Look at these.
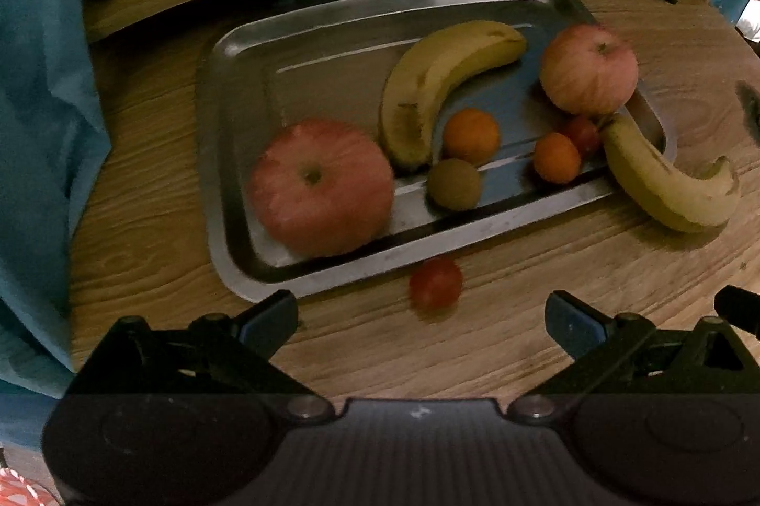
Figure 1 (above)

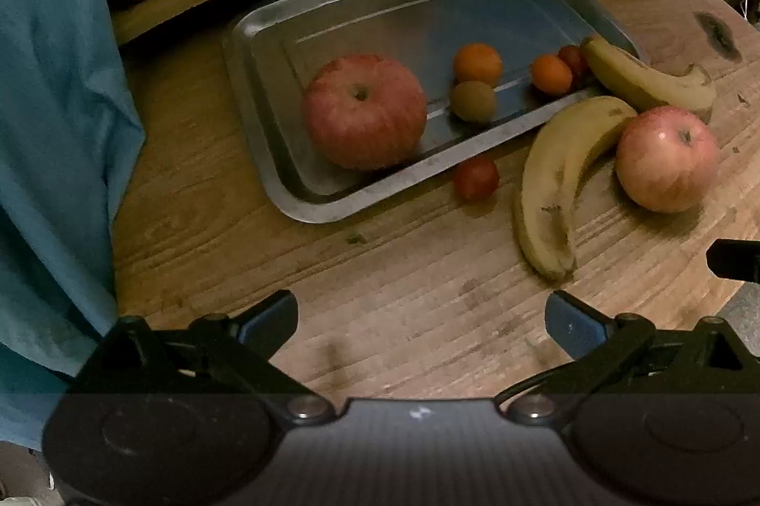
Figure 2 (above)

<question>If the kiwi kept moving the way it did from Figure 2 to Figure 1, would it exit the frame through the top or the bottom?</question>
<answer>the bottom</answer>
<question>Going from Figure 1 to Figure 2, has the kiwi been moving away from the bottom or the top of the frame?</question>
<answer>the bottom</answer>
